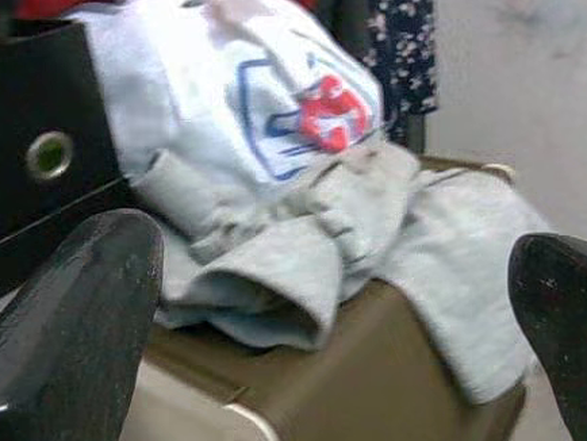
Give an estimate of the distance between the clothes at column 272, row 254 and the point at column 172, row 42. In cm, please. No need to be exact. 22 cm
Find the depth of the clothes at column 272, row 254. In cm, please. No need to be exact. 29 cm
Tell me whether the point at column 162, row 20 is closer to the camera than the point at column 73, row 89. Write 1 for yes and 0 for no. 0
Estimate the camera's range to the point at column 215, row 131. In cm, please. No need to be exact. 40 cm
